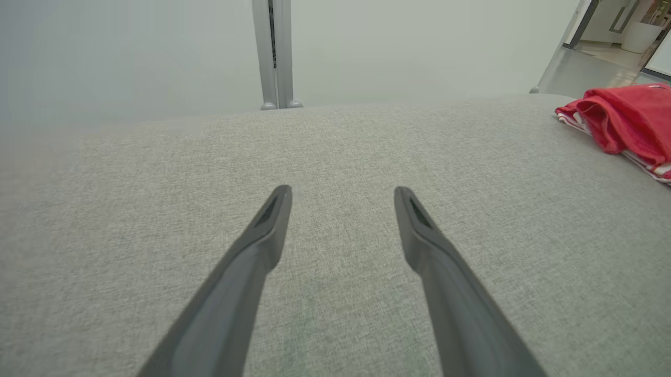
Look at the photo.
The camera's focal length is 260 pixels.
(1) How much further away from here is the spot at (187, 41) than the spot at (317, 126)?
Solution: Approximately 0.220 m
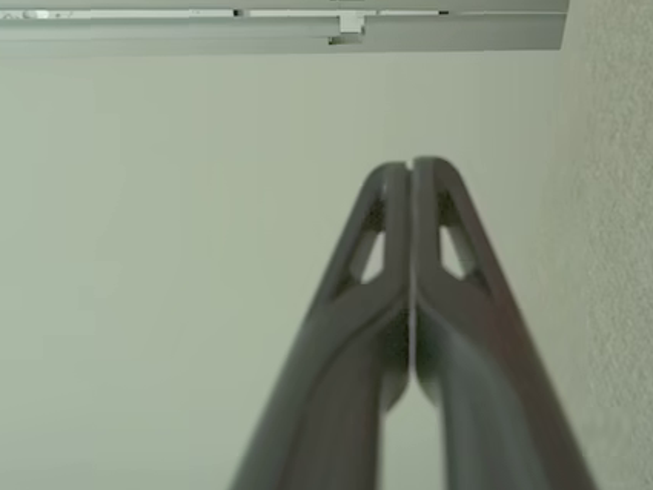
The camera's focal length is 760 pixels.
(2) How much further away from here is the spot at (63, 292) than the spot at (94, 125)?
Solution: Approximately 0.165 m
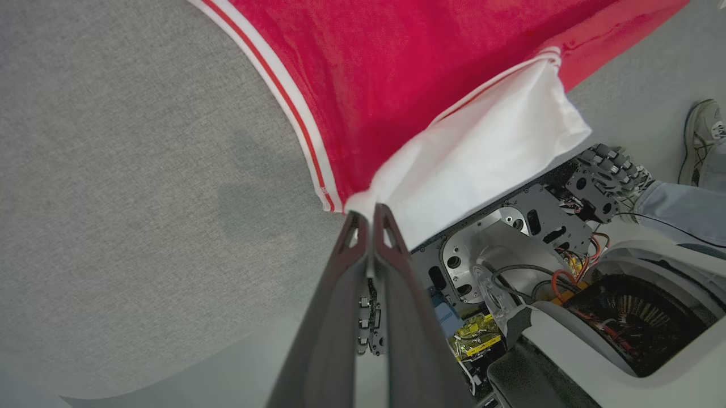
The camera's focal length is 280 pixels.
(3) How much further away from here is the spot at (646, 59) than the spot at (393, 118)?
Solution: Approximately 0.048 m
